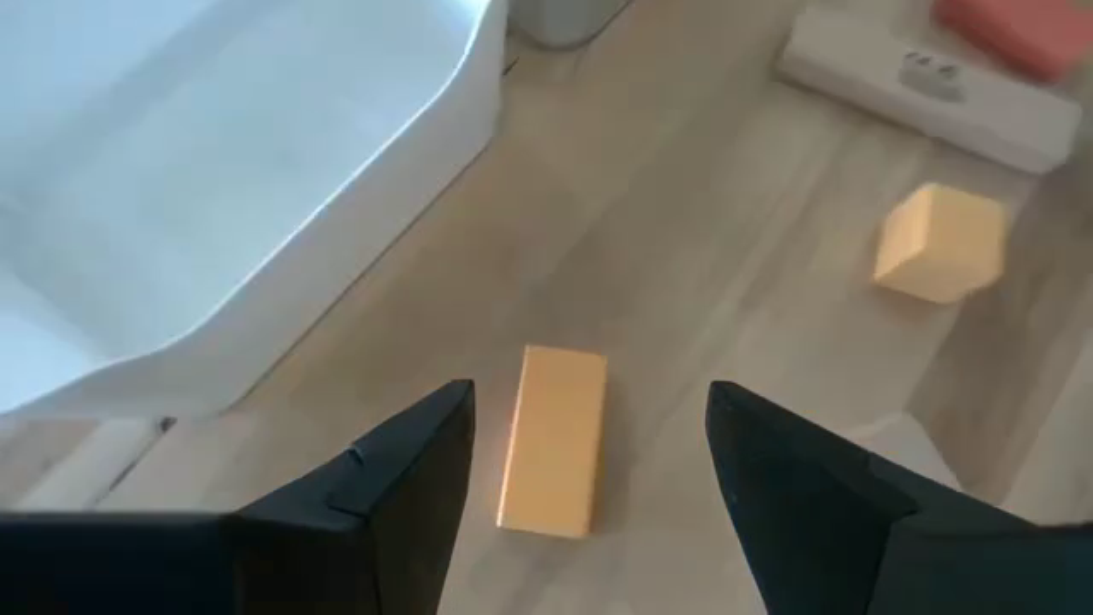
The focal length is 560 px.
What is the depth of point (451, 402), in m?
0.093
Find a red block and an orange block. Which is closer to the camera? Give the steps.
Red block: pixel (1034, 33), depth: about 23.6 cm
Orange block: pixel (549, 489), depth: about 17.2 cm
Compare the depths: 17.2 < 23.6
Answer: orange block
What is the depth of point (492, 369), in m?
0.198
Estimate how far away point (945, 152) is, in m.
0.233
